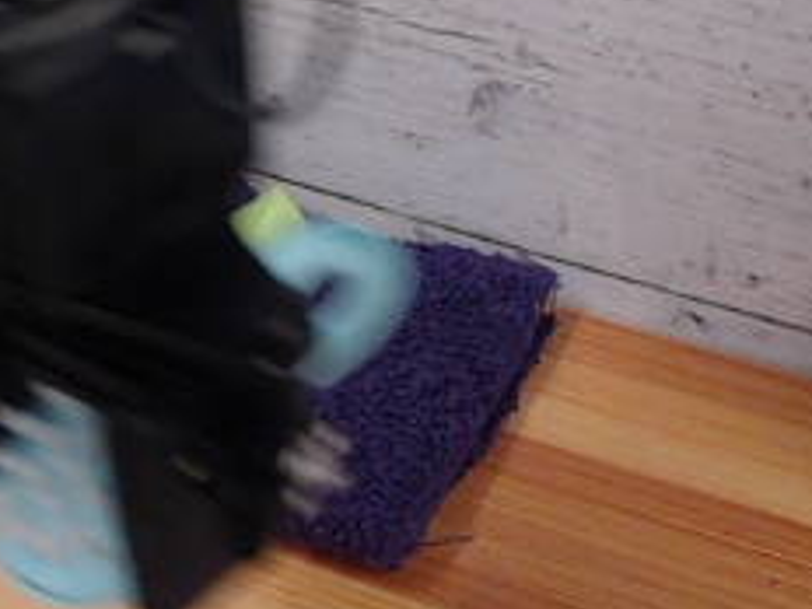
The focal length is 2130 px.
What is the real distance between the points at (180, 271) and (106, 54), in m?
0.04
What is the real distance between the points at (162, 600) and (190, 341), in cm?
5.5
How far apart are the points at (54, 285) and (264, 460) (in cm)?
4.1
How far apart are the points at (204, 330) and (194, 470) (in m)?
0.03
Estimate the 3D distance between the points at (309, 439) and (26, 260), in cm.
5.1
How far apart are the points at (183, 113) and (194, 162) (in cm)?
0.9
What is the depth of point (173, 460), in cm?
32.1
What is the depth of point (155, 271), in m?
0.32
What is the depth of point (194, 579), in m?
0.34
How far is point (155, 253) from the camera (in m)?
0.32
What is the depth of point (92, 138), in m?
0.31
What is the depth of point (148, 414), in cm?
32.0
